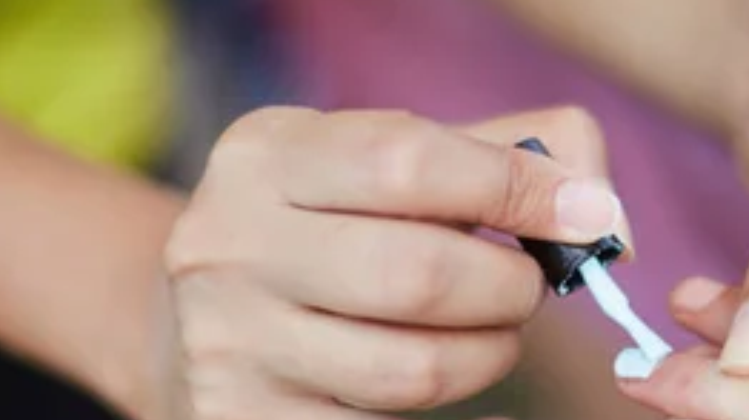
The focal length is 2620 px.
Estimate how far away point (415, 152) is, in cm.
49.8
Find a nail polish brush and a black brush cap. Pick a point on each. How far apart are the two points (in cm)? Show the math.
Nail polish brush: pixel (601, 284), depth ≈ 52.6 cm
Black brush cap: pixel (567, 252), depth ≈ 52.0 cm
Offset across the image ≈ 0.9 cm
Depth offset = 52.6 - 52.0 = 0.6 cm
Total distance = √(offset across the image² + depth offset²) = √(0.9² + 0.6²) = 1.1 cm
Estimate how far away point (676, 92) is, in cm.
63.8
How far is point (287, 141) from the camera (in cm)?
50.6
